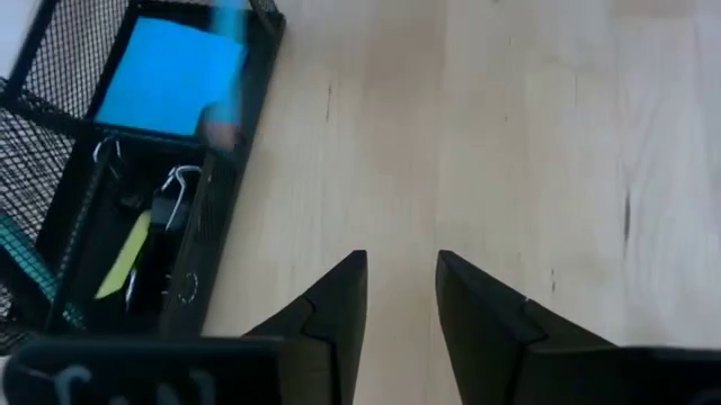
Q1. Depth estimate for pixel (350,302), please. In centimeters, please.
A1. Estimated at 7.9 centimeters.

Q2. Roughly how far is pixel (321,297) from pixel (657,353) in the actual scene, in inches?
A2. 2.1 inches

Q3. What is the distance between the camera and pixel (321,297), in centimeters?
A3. Looks like 7.4 centimeters.

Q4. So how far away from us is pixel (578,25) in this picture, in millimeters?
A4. 219 millimeters, roughly.

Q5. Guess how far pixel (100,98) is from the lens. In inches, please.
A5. Around 8.8 inches.

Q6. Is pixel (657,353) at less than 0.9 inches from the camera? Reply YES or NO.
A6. NO.

